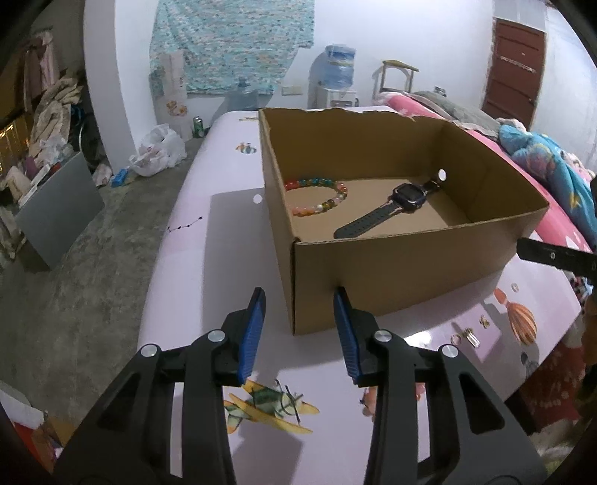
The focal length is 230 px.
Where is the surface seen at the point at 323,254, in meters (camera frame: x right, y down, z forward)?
(0.010, 0.007, 0.097)

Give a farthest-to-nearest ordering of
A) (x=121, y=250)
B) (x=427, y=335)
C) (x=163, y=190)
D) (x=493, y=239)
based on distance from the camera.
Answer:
(x=163, y=190), (x=121, y=250), (x=427, y=335), (x=493, y=239)

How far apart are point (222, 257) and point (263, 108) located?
173 mm

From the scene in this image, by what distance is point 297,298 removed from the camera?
12.3cm

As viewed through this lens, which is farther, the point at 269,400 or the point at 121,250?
the point at 121,250

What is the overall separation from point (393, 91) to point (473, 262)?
213.4cm

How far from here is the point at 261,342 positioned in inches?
6.56

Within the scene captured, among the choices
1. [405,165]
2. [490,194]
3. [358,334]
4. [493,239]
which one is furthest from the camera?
[405,165]

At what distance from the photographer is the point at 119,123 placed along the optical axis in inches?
39.95

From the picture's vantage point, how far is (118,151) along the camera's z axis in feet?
3.750

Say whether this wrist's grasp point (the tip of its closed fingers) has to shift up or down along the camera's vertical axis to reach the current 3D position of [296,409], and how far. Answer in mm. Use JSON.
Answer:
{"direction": "down", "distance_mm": 89}

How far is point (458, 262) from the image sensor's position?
0.139 meters

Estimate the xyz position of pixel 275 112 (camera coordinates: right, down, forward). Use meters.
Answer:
(-0.029, -0.145, 0.237)

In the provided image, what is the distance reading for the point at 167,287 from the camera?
0.194m

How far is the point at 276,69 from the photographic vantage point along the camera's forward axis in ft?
4.932

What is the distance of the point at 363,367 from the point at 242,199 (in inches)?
10.28

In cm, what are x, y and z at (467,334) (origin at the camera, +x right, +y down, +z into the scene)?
(16.3, 9.5, 16.4)

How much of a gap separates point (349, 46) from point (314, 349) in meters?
2.161

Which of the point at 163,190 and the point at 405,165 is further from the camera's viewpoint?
the point at 163,190

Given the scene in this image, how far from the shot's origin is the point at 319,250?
0.094m

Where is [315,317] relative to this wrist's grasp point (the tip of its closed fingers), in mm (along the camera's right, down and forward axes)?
(10, 19, 17)

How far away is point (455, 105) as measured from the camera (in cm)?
59.7

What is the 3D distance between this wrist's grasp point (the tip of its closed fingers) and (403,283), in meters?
0.068

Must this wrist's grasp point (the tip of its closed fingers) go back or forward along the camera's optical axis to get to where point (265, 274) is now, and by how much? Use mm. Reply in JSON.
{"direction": "forward", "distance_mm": 83}

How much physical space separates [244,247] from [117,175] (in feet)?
5.259

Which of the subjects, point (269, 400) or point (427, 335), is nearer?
point (269, 400)

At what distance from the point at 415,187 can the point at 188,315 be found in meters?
0.326
